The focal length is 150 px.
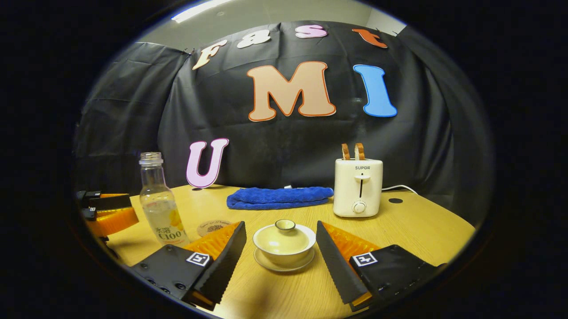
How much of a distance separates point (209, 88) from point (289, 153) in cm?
72.7

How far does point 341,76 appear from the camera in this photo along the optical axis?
20.62 inches

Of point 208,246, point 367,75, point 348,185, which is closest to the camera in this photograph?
point 208,246

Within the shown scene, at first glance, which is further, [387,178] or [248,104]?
[248,104]

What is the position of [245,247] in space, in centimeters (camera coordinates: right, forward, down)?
(-7.8, 22.6, 18.9)

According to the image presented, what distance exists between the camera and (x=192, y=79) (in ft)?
2.529

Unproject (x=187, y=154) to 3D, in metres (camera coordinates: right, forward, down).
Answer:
(-0.672, 0.812, -0.069)

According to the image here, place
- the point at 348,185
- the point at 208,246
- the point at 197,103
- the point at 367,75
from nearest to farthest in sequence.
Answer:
the point at 208,246, the point at 348,185, the point at 367,75, the point at 197,103

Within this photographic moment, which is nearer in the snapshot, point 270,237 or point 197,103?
point 270,237

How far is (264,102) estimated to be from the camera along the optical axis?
627 millimetres

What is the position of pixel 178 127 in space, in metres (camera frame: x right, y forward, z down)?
(-0.790, 0.812, -0.303)

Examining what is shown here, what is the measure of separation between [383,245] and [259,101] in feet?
2.505

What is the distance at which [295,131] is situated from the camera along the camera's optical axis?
0.632 metres

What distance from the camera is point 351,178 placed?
0.334 m

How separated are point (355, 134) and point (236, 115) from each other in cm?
60.0

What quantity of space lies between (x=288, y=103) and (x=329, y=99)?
7.35 inches

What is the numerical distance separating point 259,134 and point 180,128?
669 mm

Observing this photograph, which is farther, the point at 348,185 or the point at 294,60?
the point at 294,60

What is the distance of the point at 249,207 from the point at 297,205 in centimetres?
16.1

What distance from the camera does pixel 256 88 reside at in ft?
2.044

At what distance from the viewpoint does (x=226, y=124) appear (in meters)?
0.718

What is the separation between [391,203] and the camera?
1.286 feet

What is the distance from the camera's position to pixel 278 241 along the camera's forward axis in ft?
0.549
